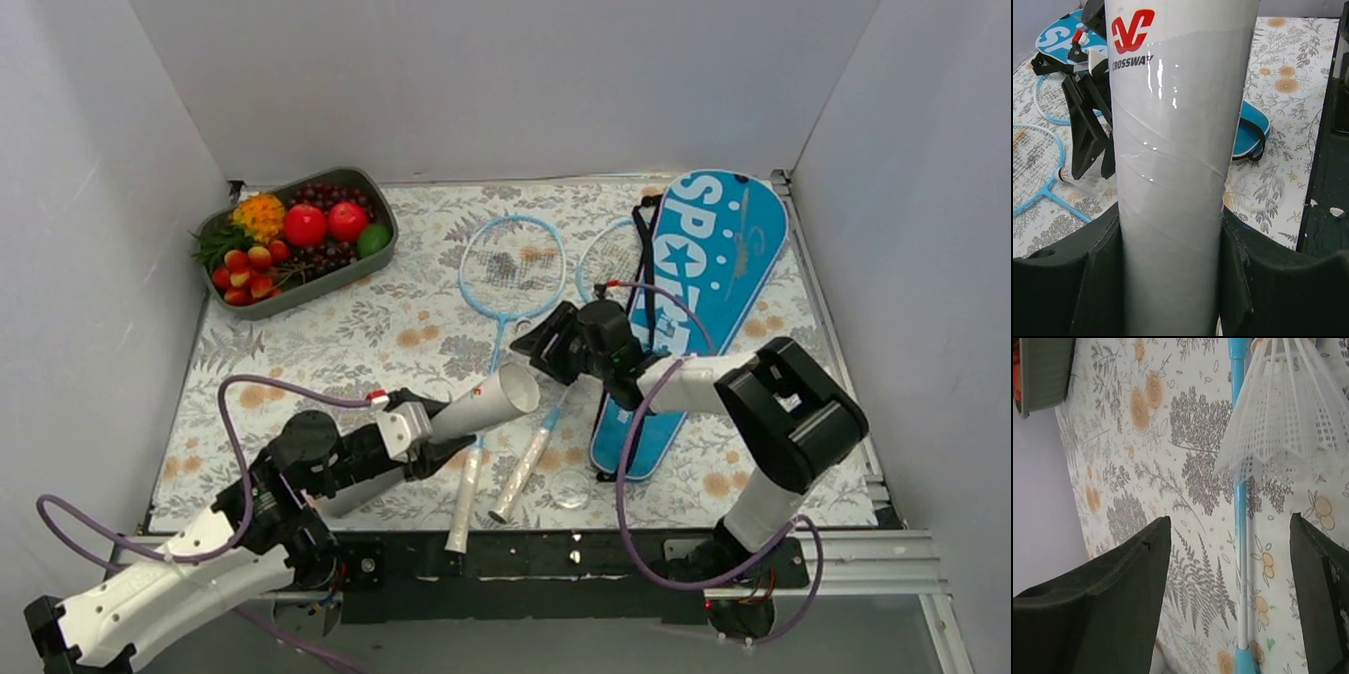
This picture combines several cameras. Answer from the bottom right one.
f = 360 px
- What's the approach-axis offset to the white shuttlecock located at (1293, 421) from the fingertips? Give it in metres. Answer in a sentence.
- The forward offset of the white shuttlecock located at (1293, 421) from the gripper's fingertips along the gripper's axis is 0.008 m.
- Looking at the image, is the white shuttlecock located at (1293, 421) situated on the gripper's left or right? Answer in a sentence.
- Relative to the gripper, the white shuttlecock located at (1293, 421) is on the right.
